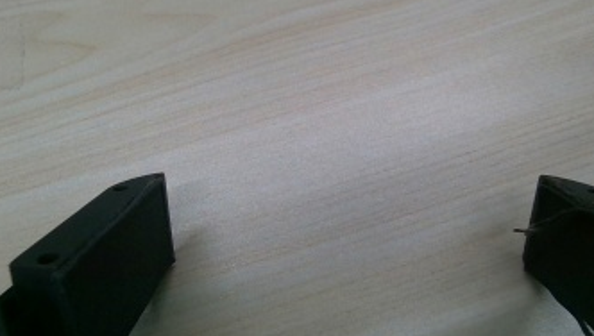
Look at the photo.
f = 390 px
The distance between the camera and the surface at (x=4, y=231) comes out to eleven centimetres.
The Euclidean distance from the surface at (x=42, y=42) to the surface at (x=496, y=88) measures sixteen centimetres.
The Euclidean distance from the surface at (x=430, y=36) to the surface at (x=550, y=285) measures nine centimetres.
